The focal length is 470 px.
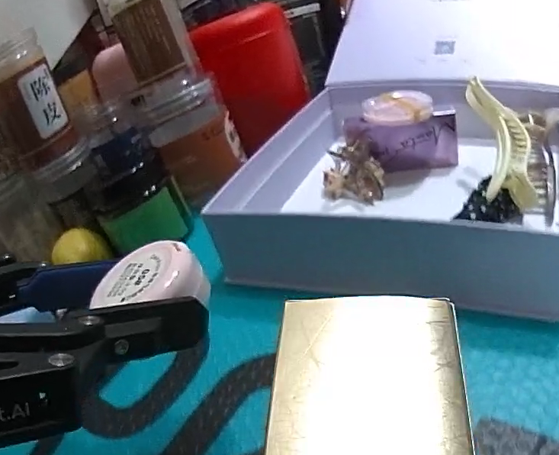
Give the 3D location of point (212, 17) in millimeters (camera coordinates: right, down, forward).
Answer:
(-76, -219, 449)

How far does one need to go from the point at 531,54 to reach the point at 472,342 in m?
0.292

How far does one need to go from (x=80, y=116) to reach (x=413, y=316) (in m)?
0.402

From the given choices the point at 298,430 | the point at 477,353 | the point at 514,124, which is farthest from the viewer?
the point at 514,124

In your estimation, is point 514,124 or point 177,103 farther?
point 177,103

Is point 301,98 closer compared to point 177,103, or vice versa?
point 177,103

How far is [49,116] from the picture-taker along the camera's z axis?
0.365 m

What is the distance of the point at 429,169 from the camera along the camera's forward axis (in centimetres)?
37.8

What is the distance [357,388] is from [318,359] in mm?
12

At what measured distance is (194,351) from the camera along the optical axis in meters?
0.283

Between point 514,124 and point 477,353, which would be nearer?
point 477,353

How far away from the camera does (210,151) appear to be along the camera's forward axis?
40.6 centimetres

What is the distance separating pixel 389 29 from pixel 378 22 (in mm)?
18

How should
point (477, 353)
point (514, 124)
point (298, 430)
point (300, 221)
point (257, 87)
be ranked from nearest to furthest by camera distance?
point (298, 430)
point (477, 353)
point (300, 221)
point (514, 124)
point (257, 87)

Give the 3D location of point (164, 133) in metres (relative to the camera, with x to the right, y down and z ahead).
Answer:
(-0.100, -0.084, 0.393)

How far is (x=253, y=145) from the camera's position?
0.462m

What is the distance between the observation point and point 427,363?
9.8cm

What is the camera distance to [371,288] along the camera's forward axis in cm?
27.2

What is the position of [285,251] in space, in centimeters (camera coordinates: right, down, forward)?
(0.4, 1.5, 28.7)

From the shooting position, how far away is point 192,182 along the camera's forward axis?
413 mm

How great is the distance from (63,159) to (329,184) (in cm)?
23.0

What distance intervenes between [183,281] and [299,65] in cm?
33.9

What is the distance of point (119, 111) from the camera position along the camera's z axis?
16.36 inches
